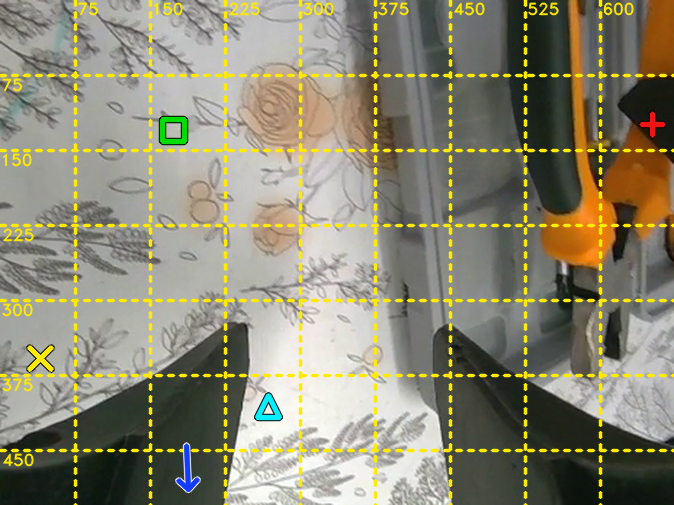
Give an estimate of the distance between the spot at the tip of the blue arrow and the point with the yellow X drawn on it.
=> roughly 8.5 centimetres
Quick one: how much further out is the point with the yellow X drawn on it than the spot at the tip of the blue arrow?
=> roughly 6.2 centimetres
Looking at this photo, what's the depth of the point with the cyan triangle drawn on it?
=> roughly 19.7 centimetres
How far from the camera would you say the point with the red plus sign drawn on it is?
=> roughly 19.0 centimetres
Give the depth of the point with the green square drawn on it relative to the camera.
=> roughly 16.7 centimetres
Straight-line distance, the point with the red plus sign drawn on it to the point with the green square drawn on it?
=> roughly 15.7 centimetres
